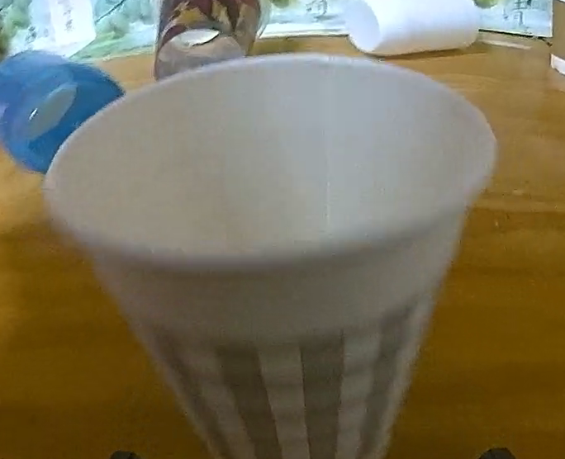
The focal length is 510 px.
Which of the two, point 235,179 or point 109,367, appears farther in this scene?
point 109,367

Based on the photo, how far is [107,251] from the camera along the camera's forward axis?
6.1cm

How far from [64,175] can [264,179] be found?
0.156 ft

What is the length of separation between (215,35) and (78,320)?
184 mm

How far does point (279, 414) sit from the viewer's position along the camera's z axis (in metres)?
0.079

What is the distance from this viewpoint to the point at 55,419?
5.37 inches

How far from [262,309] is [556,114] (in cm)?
30.4

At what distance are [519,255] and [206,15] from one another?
0.224m

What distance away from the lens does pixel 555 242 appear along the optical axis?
185 mm

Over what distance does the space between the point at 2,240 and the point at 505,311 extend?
221mm

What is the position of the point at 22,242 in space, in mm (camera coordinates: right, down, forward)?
(-121, 2, 217)

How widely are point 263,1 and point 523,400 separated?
0.339 metres

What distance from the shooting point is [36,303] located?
0.594 feet

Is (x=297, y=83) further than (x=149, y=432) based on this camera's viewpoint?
No

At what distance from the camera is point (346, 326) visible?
6.4 centimetres

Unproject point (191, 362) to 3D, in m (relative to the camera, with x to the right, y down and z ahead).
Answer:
(-0.014, 0.019, 0.073)

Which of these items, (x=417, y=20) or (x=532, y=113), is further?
(x=417, y=20)

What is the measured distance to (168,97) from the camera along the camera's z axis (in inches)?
4.01

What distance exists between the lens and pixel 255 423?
0.082 meters

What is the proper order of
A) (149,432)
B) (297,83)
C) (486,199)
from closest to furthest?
(297,83) < (149,432) < (486,199)

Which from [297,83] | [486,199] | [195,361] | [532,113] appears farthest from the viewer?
[532,113]

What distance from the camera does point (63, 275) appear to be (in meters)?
0.193

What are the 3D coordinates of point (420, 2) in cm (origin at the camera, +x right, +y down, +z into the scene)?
(10.0, -17.7, 35.3)
